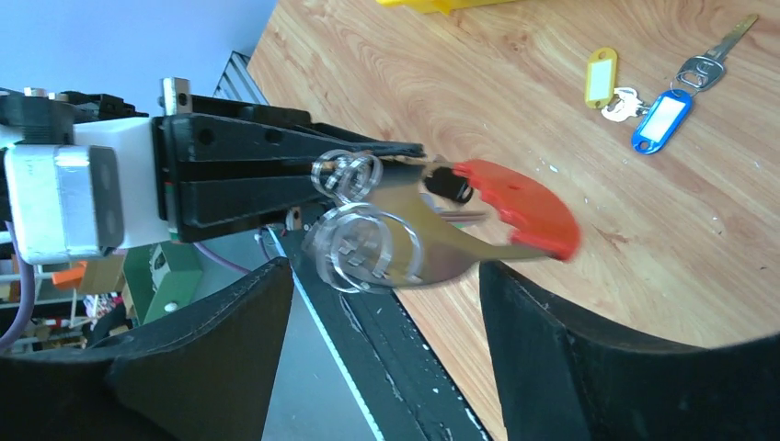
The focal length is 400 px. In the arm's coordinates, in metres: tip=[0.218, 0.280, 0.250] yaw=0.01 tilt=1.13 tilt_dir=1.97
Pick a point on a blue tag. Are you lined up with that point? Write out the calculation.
Blue tag: at (661, 120)
Spot straight below the gripper: (559, 262)
Gap right in the picture ≈ 0.081 m
Gap up in the picture ≈ 0.102 m
Picture right, in the arm's axes = (cos(yaw), sin(yaw)) = (cos(0.01), sin(0.01)) = (1.000, 0.010)
Picture up, in the arm's axes = (-sin(yaw), cos(yaw)) = (-0.010, 1.000)
Move = gap right × picture right + gap up × picture up = 0.081 × (1.000, 0.010) + 0.102 × (-0.010, 1.000) = (0.080, 0.103) m
Target = tip + move = (0.218, 0.280) + (0.080, 0.103) = (0.298, 0.383) m
Distance to move = √(0.080² + 0.103²) = 0.130 m
Lined up (within 0.02 m)? 0.130 ≥ 0.02, so no
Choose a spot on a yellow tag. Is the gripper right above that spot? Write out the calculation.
Yellow tag: at (601, 75)
Spot straight below the gripper: (559, 262)
Gap right in the picture ≈ 0.043 m
Gap up in the picture ≈ 0.149 m
Picture right, in the arm's axes = (cos(yaw), sin(yaw)) = (cos(0.01), sin(0.01)) = (1.000, 0.010)
Picture up, in the arm's axes = (-sin(yaw), cos(yaw)) = (-0.010, 1.000)
Move = gap right × picture right + gap up × picture up = 0.043 × (1.000, 0.010) + 0.149 × (-0.010, 1.000) = (0.042, 0.149) m
Target = tip + move = (0.218, 0.280) + (0.042, 0.149) = (0.260, 0.429) m
Distance to move = √(0.042² + 0.149²) = 0.155 m
Lined up (within 0.02 m)? 0.155 ≥ 0.02, so no
